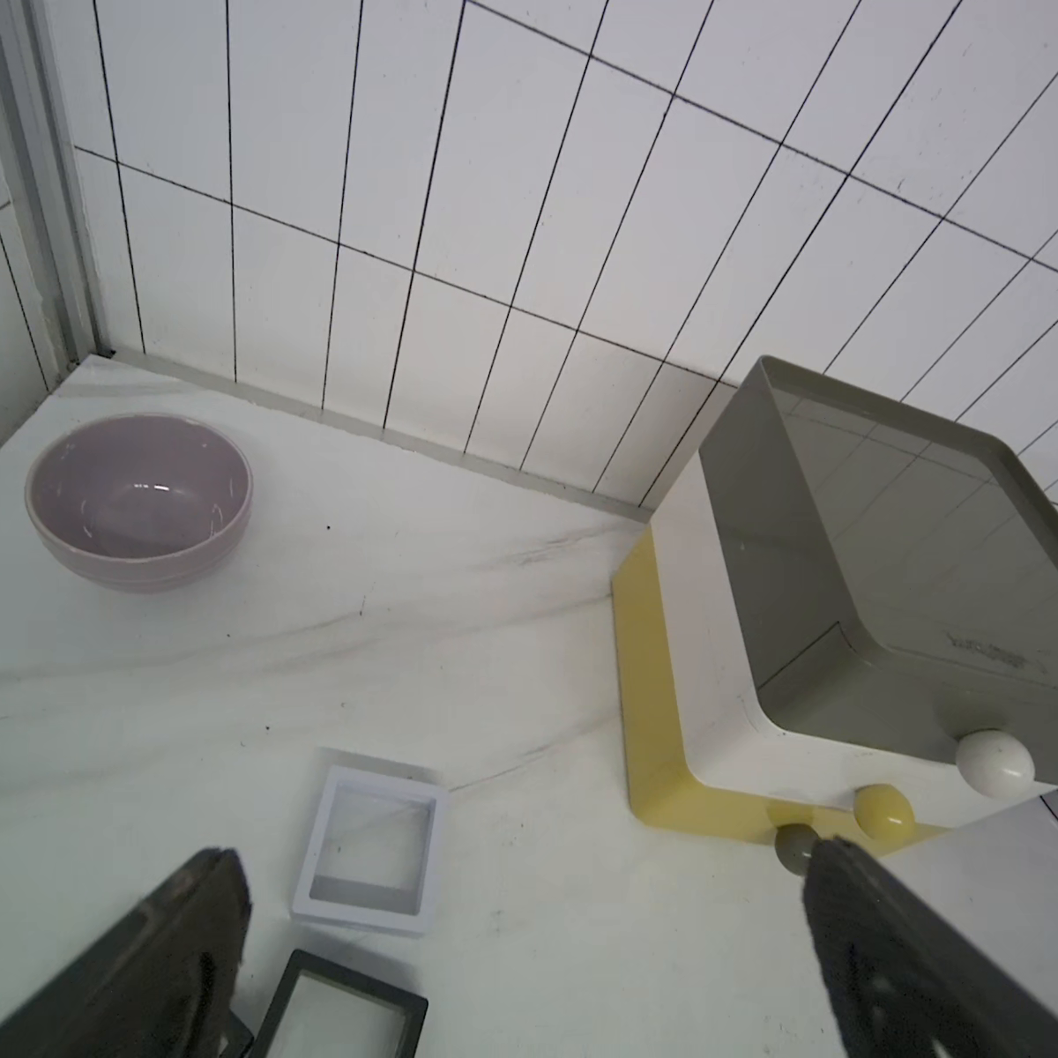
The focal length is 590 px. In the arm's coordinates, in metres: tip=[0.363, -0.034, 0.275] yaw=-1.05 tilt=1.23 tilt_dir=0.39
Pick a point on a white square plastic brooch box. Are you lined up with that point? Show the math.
White square plastic brooch box: pixel (370, 861)
Going straight down, the gripper lands at: (322, 1025)
Error right in the picture ~ 0.013 m
Error up in the picture ~ 0.066 m
Picture right, in the arm's axes = (cos(yaw), sin(yaw)) = (cos(-1.05), sin(-1.05)) = (0.498, -0.867)
Picture up, in the arm's axes = (-sin(yaw), cos(yaw)) = (0.867, 0.498)
Move = error right * picture right + error up * picture up = 0.013 * (0.498, -0.867) + 0.066 * (0.867, 0.498) = (0.064, 0.022) m
Goal = tip + move = (0.363, -0.034) + (0.064, 0.022) = (0.427, -0.012) m
Length of the move = sqrt(0.064**2 + 0.022**2) = 0.068 m
Lined up (within 0.02 m)? 0.068 >= 0.02, so no
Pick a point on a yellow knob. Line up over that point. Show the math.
Yellow knob: pixel (882, 806)
Going straight down, the gripper lands at: (322, 1025)
Error right in the picture ~ 0.260 m
Error up in the picture ~ 0.084 m
Picture right, in the arm's axes = (cos(yaw), sin(yaw)) = (cos(-1.05), sin(-1.05)) = (0.498, -0.867)
Picture up, in the arm's axes = (-sin(yaw), cos(yaw)) = (0.867, 0.498)
Move = error right * picture right + error up * picture up = 0.260 * (0.498, -0.867) + 0.084 * (0.867, 0.498) = (0.202, -0.184) m
Goal = tip + move = (0.363, -0.034) + (0.202, -0.184) = (0.565, -0.218) m
Length of the move = sqrt(0.202**2 + (-0.184)**2) = 0.273 m
Lined up to begin with (within 0.02 m)? 0.273 >= 0.02, so no
